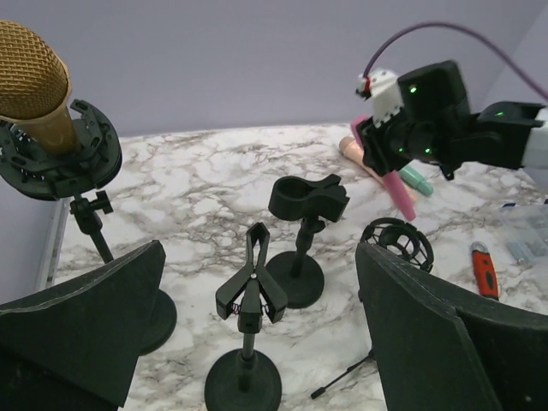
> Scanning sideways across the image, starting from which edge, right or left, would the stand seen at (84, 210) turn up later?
right
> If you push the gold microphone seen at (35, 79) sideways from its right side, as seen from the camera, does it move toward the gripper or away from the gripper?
away from the gripper
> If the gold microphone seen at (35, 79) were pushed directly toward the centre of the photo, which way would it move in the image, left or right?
right
